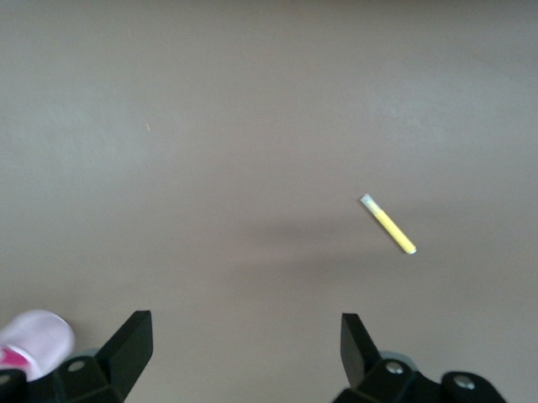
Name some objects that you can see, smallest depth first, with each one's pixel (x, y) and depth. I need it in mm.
white pink plastic bottle: [35, 342]; 420 mm
yellow marker: [405, 243]; 545 mm

